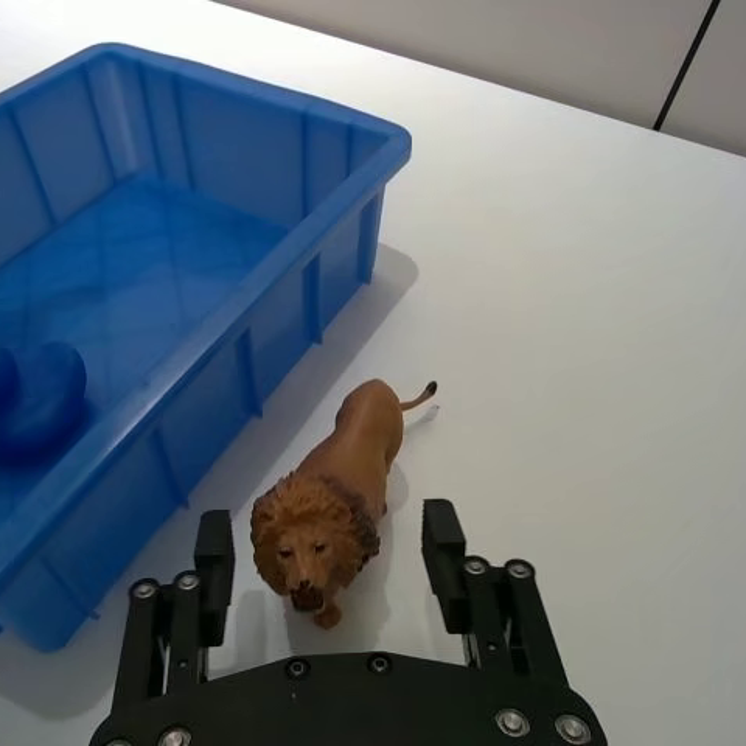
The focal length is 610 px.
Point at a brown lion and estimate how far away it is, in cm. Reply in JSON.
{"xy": [341, 484], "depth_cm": 16.2}
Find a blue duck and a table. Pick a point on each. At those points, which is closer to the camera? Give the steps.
Blue duck: pixel (10, 393), depth ≈ 21.8 cm
Table: pixel (623, 310), depth ≈ 29.7 cm
Compare the depths: 21.8 < 29.7
Closer: blue duck
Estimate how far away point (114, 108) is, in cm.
32.7
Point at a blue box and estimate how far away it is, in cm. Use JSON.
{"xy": [151, 255], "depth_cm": 31.3}
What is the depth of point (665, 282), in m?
0.311
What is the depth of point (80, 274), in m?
0.303
